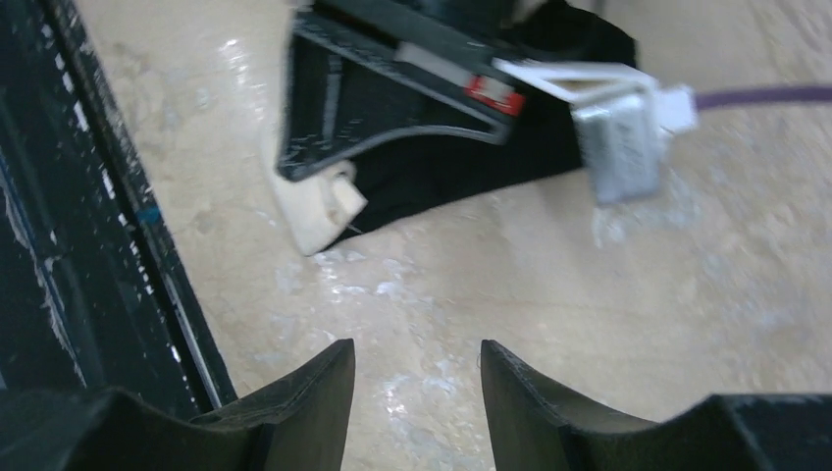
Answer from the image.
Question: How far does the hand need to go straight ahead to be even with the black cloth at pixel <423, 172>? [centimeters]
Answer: Roughly 12.1 centimeters ahead of the tips.

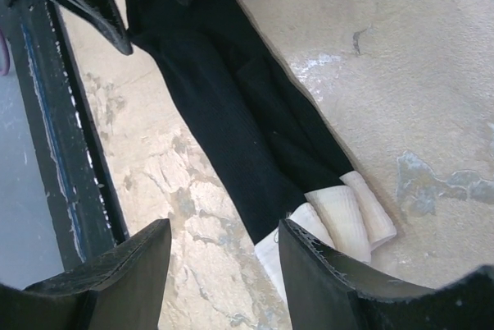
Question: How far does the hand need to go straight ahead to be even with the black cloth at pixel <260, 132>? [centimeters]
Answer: Roughly 7.1 centimeters ahead of the tips.

